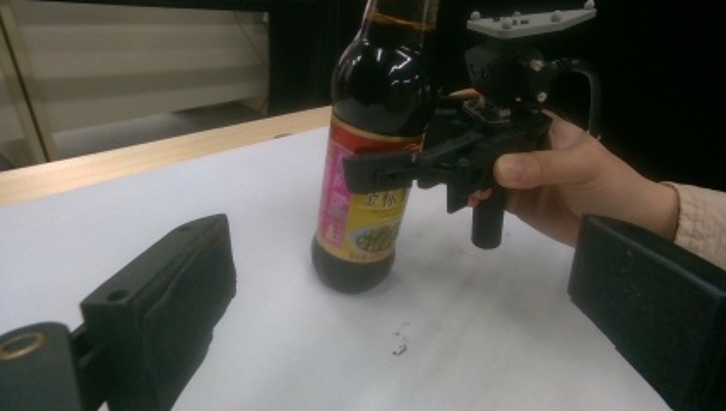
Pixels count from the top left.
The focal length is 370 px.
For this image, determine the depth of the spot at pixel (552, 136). ~0.239 m.
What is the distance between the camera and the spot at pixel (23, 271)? ~0.251 m.
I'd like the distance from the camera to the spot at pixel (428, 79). ~0.202 m.
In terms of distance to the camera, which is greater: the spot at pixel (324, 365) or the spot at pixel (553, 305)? The spot at pixel (553, 305).
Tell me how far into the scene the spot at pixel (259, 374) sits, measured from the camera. ~0.220 m.
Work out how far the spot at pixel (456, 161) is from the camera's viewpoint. ~0.205 m.
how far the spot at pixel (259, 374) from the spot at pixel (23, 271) ~0.181 m.
